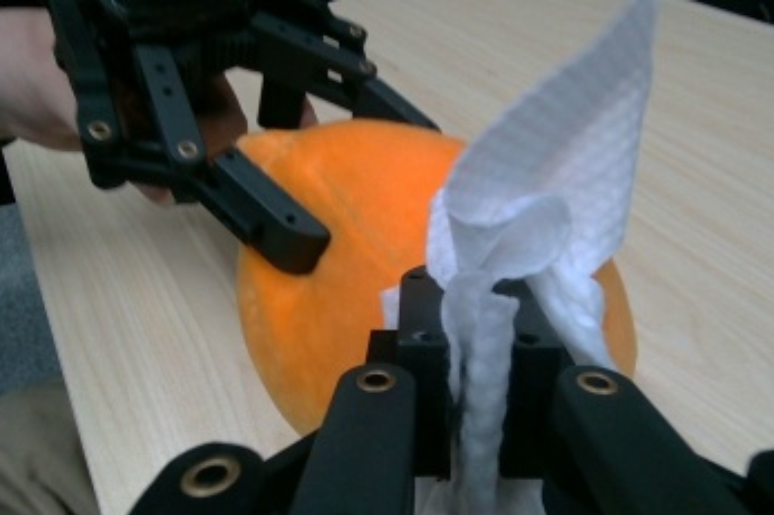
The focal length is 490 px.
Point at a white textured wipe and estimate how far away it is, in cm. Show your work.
Location: (529, 206)
Edges: (429, 253), (589, 274)
Size in pixels = √((589 − 429)² + (274 − 253)²) = 161 px
Actual size ≈ 3.3 cm
Distance = focal length × actual size / size in pixels = 490 × 3.3 / 161 = 10.0 cm
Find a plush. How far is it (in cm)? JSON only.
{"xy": [362, 170], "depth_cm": 12.8}
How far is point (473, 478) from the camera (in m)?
0.08
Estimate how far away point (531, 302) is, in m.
0.09
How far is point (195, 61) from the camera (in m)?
0.17
